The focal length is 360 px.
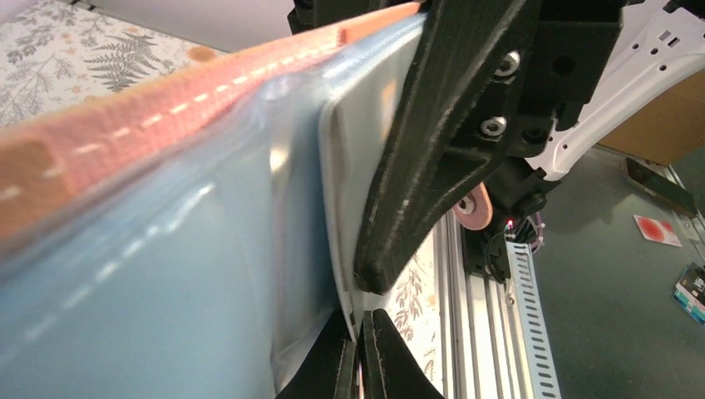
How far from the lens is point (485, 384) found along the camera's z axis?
42.5 centimetres

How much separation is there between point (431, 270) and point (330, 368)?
45.7 centimetres

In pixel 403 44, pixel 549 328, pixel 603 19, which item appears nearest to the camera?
pixel 403 44

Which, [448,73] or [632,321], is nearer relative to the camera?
[448,73]

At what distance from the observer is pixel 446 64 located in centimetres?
7.6

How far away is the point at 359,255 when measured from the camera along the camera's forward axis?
0.072 m

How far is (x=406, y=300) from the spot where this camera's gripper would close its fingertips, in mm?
386

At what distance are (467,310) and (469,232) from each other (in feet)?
0.391

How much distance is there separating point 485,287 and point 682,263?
43.9 cm

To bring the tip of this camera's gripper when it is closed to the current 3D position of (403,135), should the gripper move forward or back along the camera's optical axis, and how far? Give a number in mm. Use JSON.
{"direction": "back", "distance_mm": 20}

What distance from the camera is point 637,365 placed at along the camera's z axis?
0.497 meters

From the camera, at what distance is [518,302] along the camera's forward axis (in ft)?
1.645

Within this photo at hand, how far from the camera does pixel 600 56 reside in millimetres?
105

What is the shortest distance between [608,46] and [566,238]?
23.19 inches

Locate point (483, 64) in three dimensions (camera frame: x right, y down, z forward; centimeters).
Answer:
(2.7, -2.8, 7.6)

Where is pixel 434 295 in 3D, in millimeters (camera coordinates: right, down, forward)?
(107, 129, 478)

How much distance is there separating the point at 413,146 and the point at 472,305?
1.513ft

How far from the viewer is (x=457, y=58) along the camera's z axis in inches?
2.99

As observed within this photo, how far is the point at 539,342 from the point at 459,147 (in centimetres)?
47.0

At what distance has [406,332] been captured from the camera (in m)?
0.438

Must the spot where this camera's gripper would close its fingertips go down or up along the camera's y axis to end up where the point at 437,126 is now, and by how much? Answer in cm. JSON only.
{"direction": "up", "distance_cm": 4.9}

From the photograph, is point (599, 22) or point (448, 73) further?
point (599, 22)

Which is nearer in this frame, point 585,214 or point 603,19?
point 603,19

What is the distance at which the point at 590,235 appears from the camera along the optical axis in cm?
62.5

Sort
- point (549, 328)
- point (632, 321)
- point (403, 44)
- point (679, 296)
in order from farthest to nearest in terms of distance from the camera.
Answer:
point (679, 296) > point (632, 321) > point (549, 328) > point (403, 44)

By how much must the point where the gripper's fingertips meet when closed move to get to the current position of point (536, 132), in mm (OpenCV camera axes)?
(61, -57, 28)

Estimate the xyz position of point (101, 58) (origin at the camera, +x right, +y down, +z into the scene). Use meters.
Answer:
(-0.394, -0.218, 0.555)
